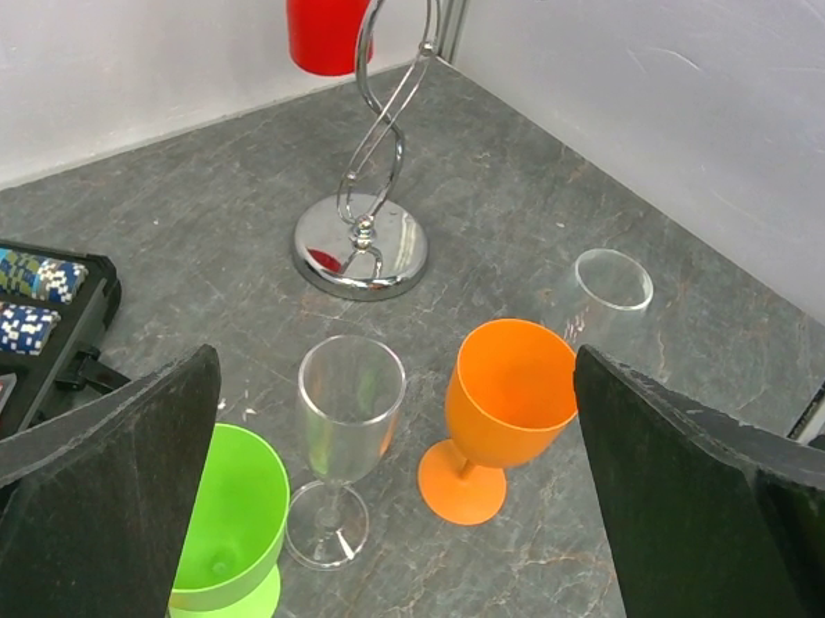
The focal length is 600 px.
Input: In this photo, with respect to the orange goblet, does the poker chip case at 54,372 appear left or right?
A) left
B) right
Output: A
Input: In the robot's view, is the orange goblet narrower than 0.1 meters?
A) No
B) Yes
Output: B
